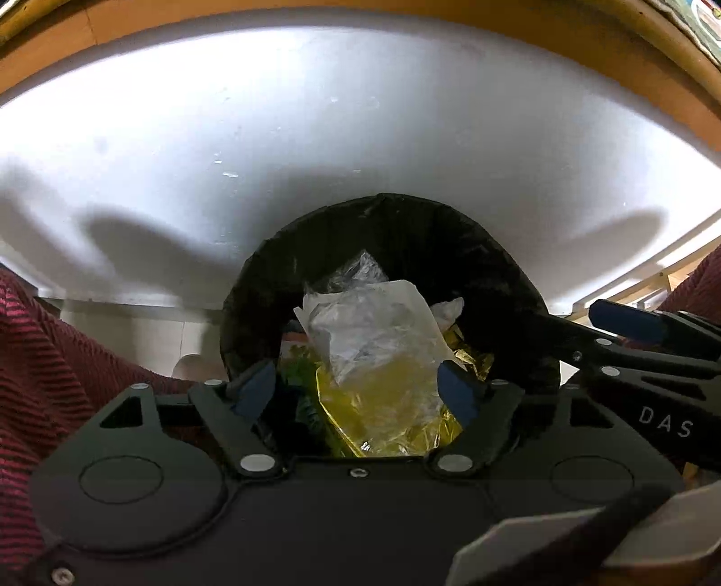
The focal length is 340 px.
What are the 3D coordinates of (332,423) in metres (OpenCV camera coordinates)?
(-0.019, 0.106, 0.242)

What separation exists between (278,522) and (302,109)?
23.9cm

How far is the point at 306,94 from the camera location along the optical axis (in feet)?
0.669

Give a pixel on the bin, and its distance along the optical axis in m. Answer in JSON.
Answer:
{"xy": [405, 225], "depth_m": 0.330}

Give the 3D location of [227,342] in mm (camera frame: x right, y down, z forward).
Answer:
(-95, 42, 232)

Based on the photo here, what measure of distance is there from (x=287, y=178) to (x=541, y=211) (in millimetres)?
270

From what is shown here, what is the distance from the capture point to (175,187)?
0.925 feet

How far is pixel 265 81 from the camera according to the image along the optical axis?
19.0 centimetres

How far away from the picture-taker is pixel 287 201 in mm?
316

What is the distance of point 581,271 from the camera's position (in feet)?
1.546

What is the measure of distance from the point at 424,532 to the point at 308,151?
10.41 inches

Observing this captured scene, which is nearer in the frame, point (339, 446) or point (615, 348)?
point (615, 348)

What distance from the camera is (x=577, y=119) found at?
0.682ft

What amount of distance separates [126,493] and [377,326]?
9.72 inches

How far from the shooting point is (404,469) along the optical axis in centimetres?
6.1

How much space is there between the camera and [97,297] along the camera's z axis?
53.1 cm

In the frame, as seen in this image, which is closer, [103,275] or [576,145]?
[576,145]

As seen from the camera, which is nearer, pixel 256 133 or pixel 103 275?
pixel 256 133
